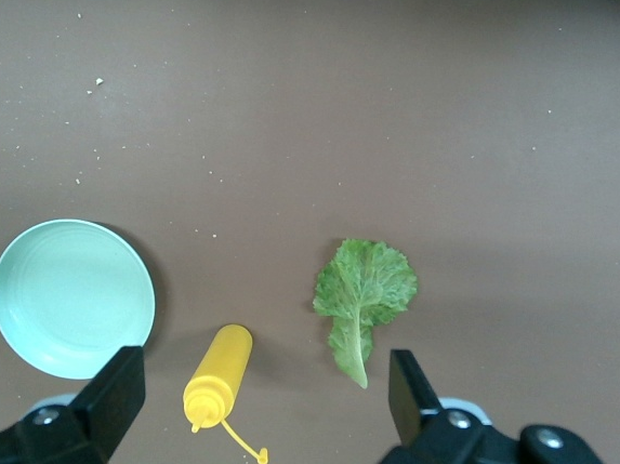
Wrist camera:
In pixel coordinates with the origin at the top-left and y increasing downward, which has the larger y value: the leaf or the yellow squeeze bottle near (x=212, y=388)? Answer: The yellow squeeze bottle
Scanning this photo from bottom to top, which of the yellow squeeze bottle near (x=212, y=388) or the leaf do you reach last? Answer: The leaf
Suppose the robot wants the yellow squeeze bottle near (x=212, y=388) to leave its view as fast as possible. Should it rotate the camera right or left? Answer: Right
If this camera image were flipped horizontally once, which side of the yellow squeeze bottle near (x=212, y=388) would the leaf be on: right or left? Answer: Left
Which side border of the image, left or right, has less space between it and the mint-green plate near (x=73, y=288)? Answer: Left
